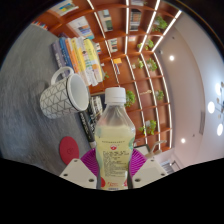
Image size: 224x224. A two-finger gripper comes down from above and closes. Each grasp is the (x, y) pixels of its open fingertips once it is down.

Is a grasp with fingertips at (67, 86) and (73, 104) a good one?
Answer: No

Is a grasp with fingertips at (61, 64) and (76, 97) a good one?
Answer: No

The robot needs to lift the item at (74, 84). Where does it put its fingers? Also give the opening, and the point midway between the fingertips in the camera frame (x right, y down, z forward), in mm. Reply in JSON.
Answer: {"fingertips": [[63, 76], [76, 115]], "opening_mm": 90, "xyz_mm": [-91, -33, 164]}

